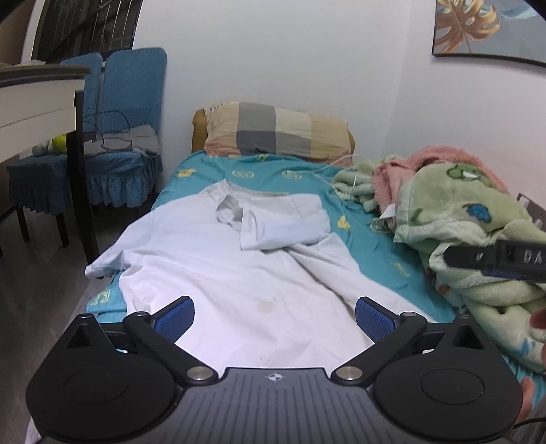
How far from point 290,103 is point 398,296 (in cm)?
122.2

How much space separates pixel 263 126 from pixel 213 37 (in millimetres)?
618

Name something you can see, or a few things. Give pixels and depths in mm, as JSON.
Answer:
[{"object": "dark leg", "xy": [82, 171], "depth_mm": 634}, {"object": "checked pillow", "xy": [276, 135], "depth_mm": 1073}, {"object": "white T-shirt", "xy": [239, 273], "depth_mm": 391}]

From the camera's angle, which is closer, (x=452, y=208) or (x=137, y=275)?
(x=137, y=275)

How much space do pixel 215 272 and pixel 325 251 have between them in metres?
0.200

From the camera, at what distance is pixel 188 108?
1.185 metres

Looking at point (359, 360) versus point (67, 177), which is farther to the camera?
point (67, 177)

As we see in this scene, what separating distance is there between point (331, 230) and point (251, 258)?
0.832ft

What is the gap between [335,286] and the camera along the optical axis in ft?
1.230

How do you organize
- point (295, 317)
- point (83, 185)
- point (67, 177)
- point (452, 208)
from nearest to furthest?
point (295, 317), point (452, 208), point (83, 185), point (67, 177)

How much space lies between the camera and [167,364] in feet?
0.208

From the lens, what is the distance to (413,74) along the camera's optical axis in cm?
109.0

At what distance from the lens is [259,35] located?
1.029 m

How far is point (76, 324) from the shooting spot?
2.79 inches

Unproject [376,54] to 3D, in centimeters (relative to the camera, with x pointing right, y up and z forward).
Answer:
(60.4, 109.9, 113.6)

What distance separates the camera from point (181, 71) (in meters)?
1.073

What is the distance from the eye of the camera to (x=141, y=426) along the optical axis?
37 millimetres

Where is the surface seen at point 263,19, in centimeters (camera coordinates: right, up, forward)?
(-6.3, 116.6, 98.0)
